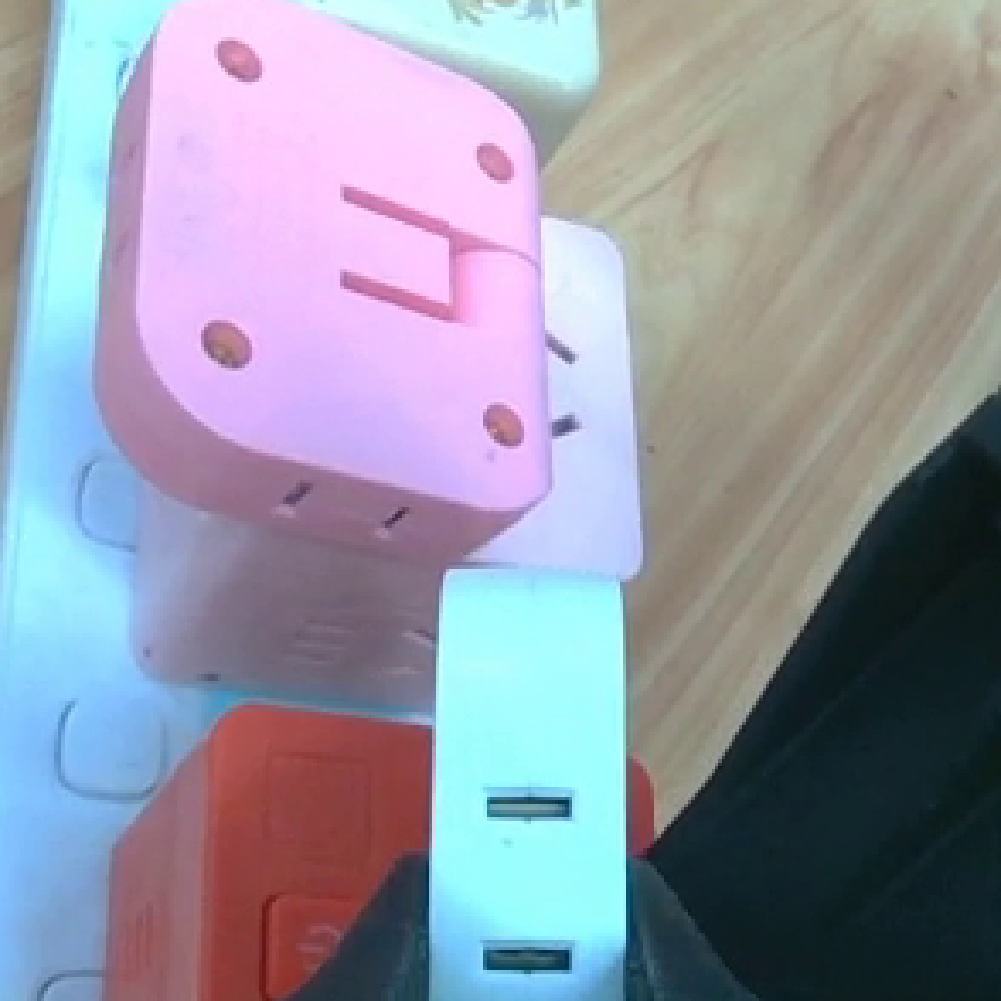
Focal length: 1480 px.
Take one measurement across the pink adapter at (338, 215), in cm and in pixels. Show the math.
True span ≈ 6.5 cm
Edge pixels: (313, 538), (353, 29)
Apparent span = √((353 − 313)² + (538 − 29)²) = 511 px
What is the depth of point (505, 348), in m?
0.18
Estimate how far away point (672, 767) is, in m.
0.31
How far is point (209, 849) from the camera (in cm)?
16.7
